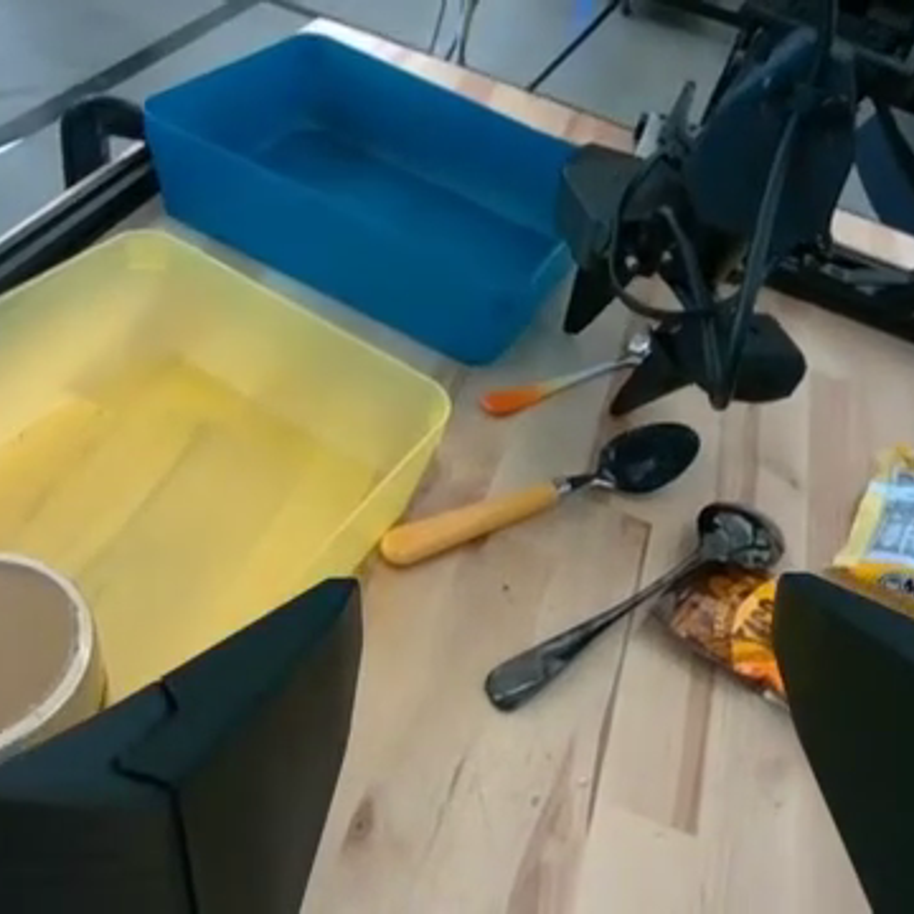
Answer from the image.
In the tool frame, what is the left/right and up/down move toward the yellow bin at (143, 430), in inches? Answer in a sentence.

Move the gripper 7.3 in to the left and 2.6 in down.

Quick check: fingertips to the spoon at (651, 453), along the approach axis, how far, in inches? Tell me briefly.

Roughly 13.0 in ahead of the tips.

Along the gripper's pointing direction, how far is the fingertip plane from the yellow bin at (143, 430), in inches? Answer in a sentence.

I'd say 11.3 in.

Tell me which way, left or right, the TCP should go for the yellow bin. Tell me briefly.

Left for the yellow bin.

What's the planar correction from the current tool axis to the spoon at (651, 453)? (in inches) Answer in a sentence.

In the end effector's frame, pointing the fingers straight at the spoon at (651, 453) calls for a shift of 2.9 in to the right and 3.6 in down.

